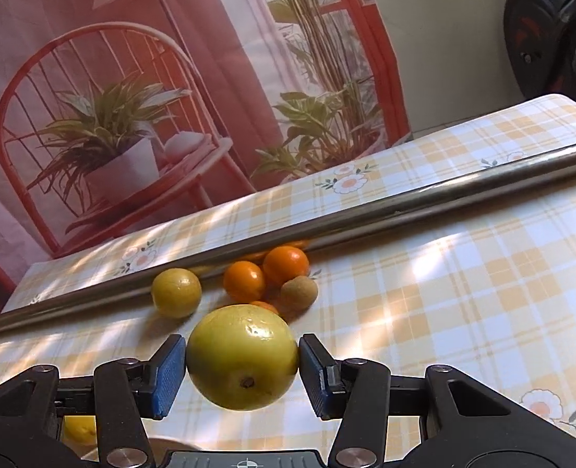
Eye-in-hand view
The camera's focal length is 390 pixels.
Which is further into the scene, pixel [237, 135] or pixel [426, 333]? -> Pixel [237, 135]
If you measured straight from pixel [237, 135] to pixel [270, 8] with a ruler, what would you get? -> 289 mm
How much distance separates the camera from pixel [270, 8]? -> 719 mm
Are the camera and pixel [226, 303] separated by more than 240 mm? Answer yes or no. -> Yes
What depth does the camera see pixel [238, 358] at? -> 125 mm
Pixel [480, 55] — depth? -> 1174 mm
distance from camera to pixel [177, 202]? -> 765 mm
